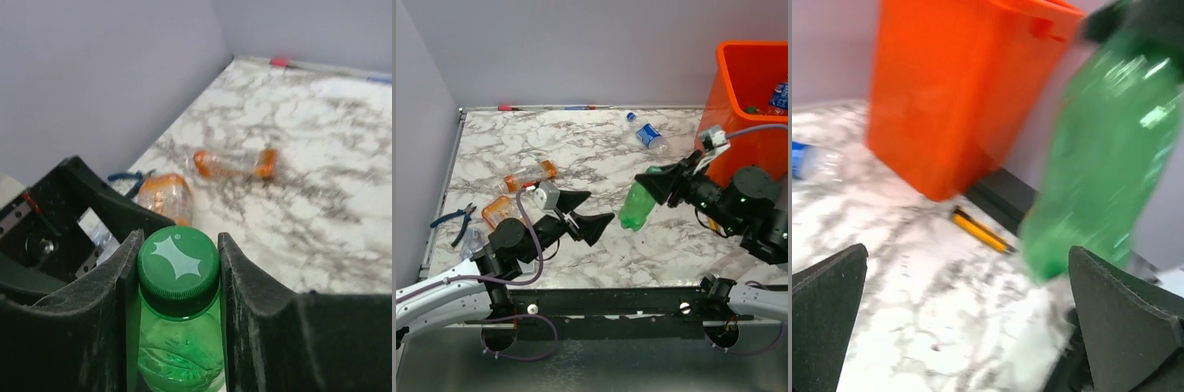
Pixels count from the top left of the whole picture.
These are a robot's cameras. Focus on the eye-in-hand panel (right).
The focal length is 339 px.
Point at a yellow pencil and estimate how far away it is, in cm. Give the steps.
Position in the image: (980, 232)
Endpoints: (952, 211), (1010, 253)
Span in the image = sqrt((1010 - 952)^2 + (253 - 211)^2) = 72 px
Actual span ≈ 13.3 cm
Distance = focal length * actual span / span in the image = 339 * 13.3 / 72 = 62.6 cm
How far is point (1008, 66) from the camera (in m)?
0.520
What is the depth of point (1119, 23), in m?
0.170
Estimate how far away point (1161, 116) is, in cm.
14.8
